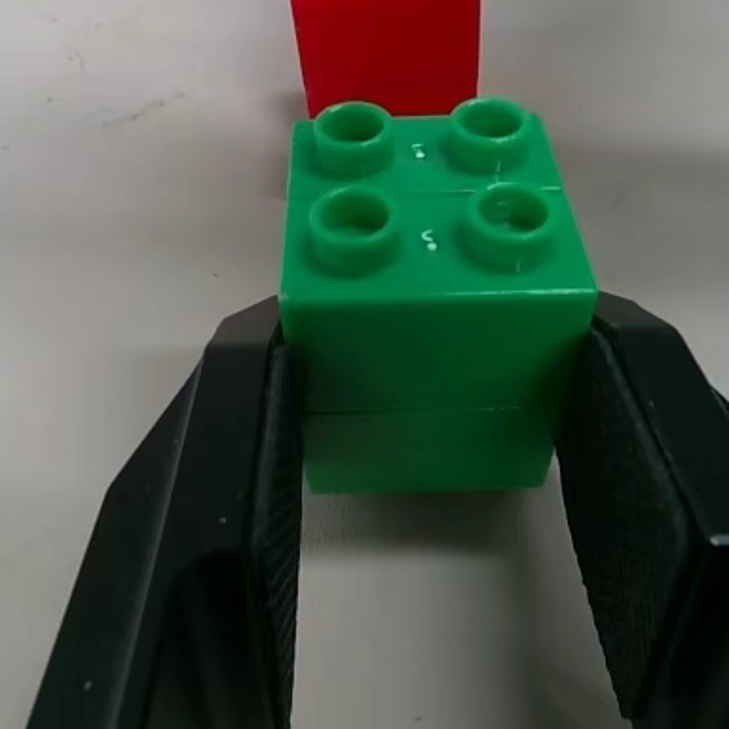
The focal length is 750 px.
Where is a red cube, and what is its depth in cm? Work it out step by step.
Position in the image: (386, 0)
Opposite edges: (291, 2), (479, 2)
Span in the image = 479 − 291 = 188 px
Real span ≈ 3.2 cm
Depth = focal length × real span ÷ span in the image = 750 × 3.2 ÷ 188 = 12.8 cm
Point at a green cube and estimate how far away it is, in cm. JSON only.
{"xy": [431, 293], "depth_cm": 7.8}
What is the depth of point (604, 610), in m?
0.080
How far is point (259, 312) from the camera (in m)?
0.088
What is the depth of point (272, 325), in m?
0.084
